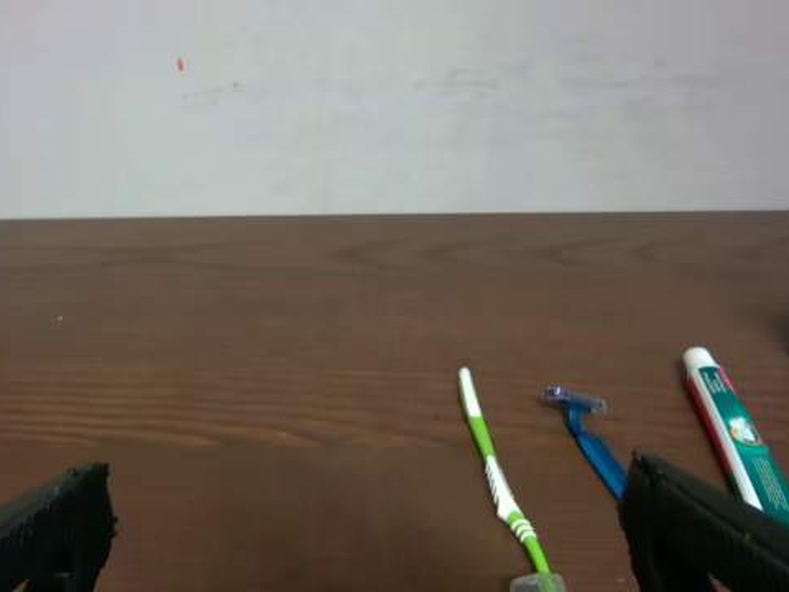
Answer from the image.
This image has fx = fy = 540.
<question>Compared with the right side of the image, does the left side show more or less of the teal Colgate toothpaste tube?
1. more
2. less</question>
<answer>2.</answer>
<question>Measuring the gap starting at the teal Colgate toothpaste tube and ending at the gripper, which direction would the ruler point, from the camera's view, right or left?
1. right
2. left</question>
<answer>2.</answer>
